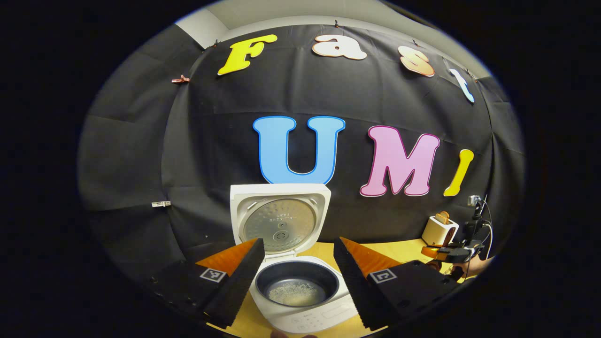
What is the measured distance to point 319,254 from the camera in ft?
1.982

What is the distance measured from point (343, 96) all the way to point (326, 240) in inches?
28.83

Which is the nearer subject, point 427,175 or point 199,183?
point 427,175

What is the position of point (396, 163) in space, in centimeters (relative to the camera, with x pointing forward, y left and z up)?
(47.4, -35.9, 3.7)

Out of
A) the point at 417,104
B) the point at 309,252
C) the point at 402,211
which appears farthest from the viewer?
the point at 309,252

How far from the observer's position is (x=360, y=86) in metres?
0.434

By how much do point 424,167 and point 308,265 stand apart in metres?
0.584

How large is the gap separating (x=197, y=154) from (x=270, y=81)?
19.53 inches

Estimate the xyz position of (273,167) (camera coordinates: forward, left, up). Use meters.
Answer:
(0.559, 0.100, 0.022)

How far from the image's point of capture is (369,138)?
472 millimetres

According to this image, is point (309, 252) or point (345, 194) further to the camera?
point (309, 252)

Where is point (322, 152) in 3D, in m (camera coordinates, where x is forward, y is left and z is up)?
(0.517, -0.078, 0.078)

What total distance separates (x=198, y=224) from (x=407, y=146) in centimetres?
103.0

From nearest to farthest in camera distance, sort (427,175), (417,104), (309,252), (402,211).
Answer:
(417,104) < (427,175) < (402,211) < (309,252)

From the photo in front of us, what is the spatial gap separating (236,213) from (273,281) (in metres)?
0.293

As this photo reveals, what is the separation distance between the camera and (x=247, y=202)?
0.924ft

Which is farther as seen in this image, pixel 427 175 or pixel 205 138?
pixel 205 138

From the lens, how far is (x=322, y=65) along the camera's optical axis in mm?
439

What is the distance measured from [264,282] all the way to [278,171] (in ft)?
1.434

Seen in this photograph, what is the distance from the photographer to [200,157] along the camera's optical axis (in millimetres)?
598

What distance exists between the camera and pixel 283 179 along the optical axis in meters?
0.565

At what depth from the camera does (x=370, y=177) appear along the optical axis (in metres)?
0.511

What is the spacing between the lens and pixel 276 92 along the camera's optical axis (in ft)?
1.609
